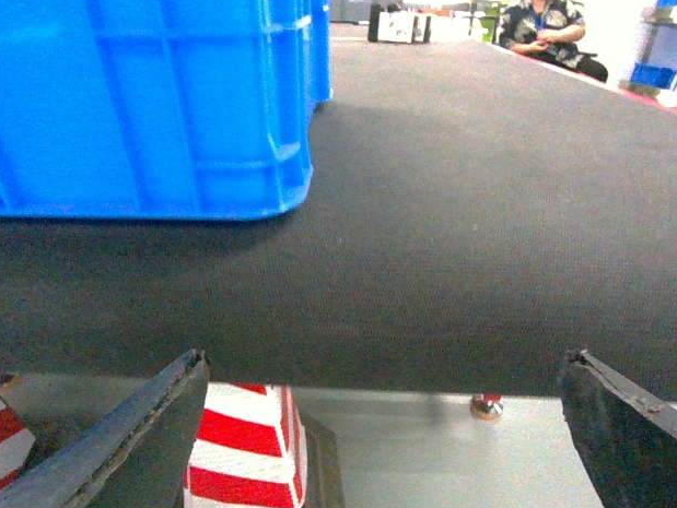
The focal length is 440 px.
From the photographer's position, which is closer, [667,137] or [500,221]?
[500,221]

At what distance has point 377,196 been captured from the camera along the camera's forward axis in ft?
0.89

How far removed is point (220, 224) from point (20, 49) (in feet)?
0.36

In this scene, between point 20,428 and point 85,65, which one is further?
point 20,428

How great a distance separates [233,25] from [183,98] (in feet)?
0.13

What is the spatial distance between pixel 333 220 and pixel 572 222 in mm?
132

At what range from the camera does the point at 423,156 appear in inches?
13.50

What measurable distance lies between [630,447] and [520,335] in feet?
0.35

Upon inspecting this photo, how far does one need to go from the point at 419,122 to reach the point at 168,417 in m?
0.41

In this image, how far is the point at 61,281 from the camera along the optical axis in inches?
7.85

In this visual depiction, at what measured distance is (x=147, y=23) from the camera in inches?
7.05

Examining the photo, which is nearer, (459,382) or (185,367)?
(185,367)

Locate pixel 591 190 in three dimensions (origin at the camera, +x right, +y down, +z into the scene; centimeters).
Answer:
(16.4, -4.1, 28.2)

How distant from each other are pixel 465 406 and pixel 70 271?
1.08 meters

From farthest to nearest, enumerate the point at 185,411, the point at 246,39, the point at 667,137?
the point at 667,137 → the point at 246,39 → the point at 185,411

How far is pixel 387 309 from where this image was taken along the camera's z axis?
0.19 metres

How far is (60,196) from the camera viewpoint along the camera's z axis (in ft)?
0.74

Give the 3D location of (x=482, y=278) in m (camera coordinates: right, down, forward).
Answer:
(0.066, 0.011, 0.201)

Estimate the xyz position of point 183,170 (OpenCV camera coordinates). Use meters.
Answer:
(-0.076, -0.041, 0.216)

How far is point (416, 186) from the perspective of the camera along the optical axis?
0.28m

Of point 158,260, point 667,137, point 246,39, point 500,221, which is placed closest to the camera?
point 246,39

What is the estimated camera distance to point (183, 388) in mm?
86

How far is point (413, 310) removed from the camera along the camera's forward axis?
0.617 feet
